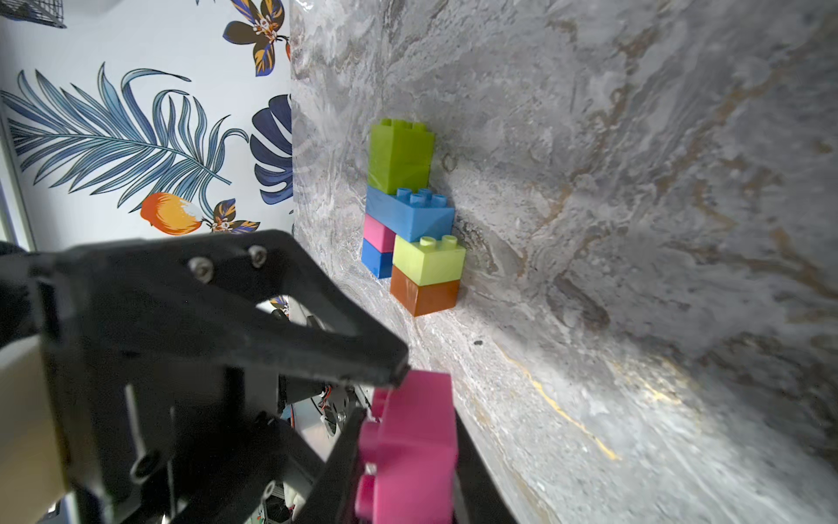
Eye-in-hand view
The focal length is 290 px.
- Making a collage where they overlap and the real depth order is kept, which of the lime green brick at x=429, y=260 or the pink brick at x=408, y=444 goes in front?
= the pink brick
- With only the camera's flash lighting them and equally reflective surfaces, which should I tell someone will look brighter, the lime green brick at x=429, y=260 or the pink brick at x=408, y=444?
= the pink brick
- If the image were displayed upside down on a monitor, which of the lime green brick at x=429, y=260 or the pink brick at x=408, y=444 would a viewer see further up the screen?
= the pink brick
